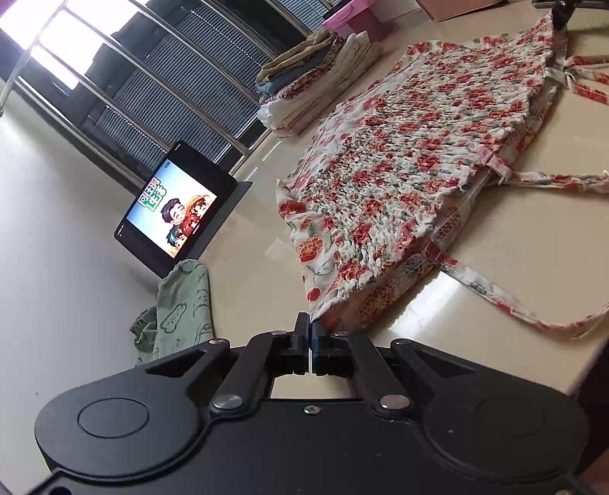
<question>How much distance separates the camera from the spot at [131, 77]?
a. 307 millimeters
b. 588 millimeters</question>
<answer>b</answer>
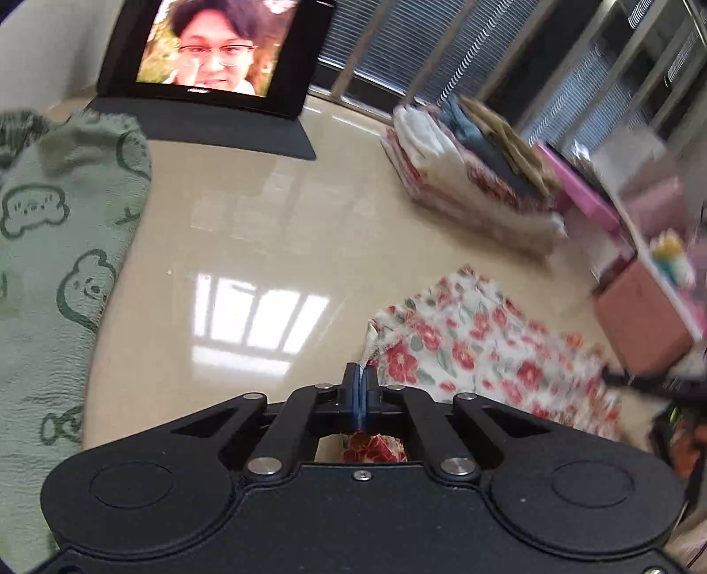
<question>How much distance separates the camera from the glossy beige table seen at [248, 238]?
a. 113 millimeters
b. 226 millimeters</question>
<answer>b</answer>
